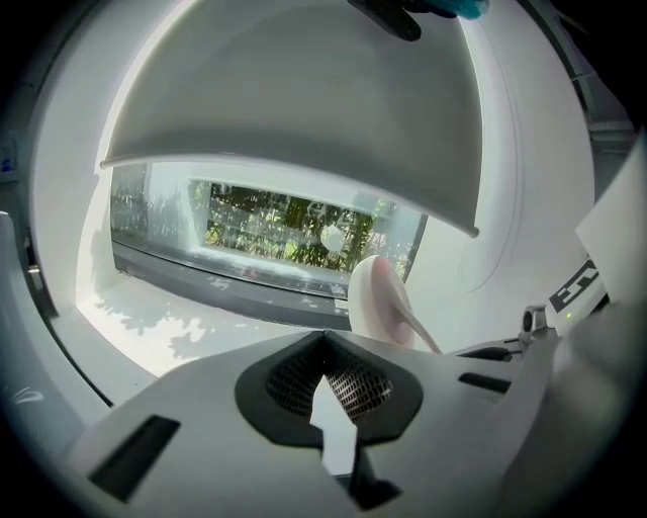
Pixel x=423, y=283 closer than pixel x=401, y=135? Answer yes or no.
No.

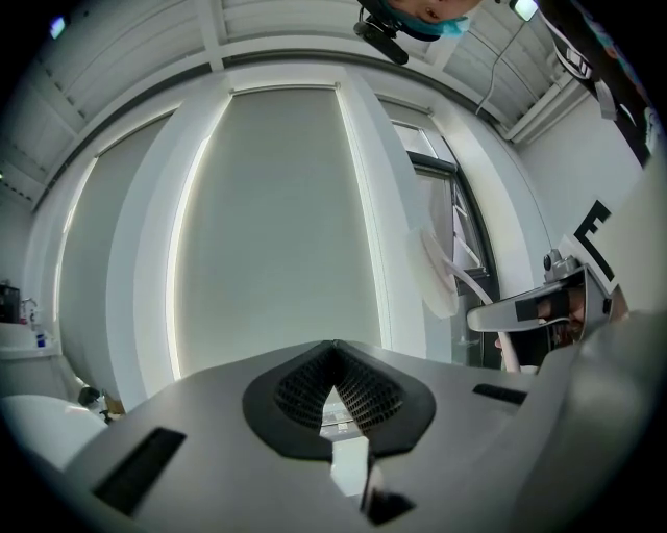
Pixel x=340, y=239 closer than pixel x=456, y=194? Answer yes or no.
Yes.

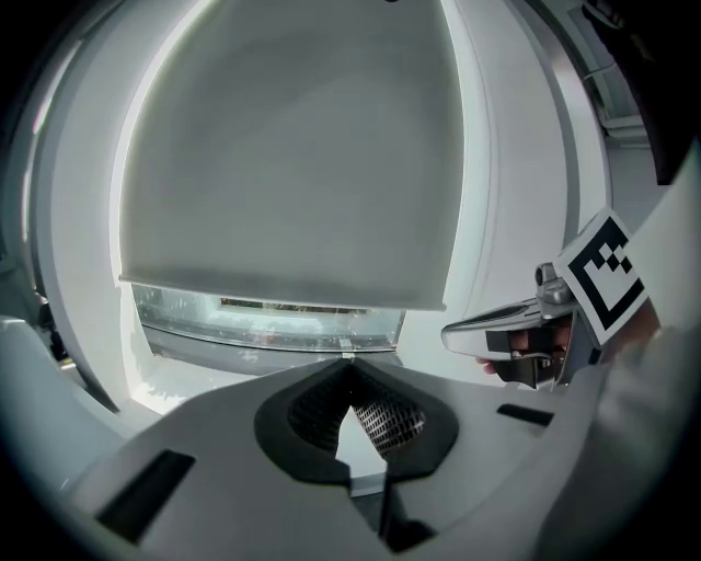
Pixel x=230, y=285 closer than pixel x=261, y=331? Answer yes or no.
Yes.

